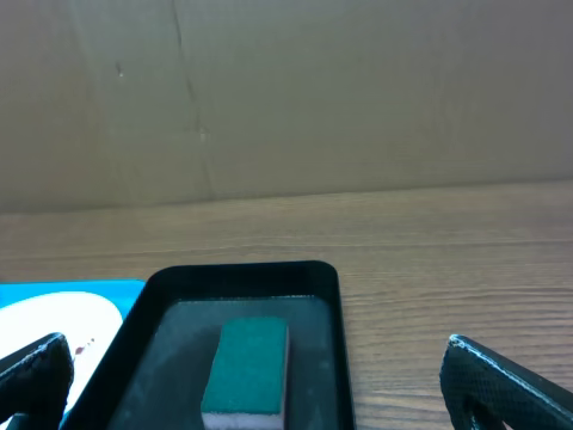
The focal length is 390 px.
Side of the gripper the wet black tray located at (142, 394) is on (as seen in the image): left
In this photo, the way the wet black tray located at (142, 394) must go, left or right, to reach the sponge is right.
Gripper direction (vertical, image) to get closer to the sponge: down.
